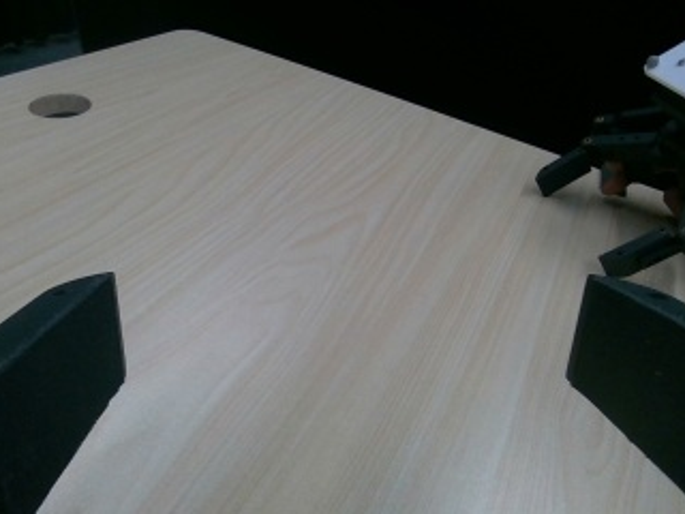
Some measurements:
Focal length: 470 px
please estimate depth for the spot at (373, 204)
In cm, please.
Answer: Around 34.4cm.
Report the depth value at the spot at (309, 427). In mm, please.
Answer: Roughly 205mm.
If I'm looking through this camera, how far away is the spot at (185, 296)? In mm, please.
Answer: Depth: 247mm.
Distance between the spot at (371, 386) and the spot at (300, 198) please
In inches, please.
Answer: Approximately 6.2in.
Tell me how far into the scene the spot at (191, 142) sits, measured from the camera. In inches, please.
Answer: Depth: 14.5in.
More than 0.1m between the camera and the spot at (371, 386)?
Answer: yes
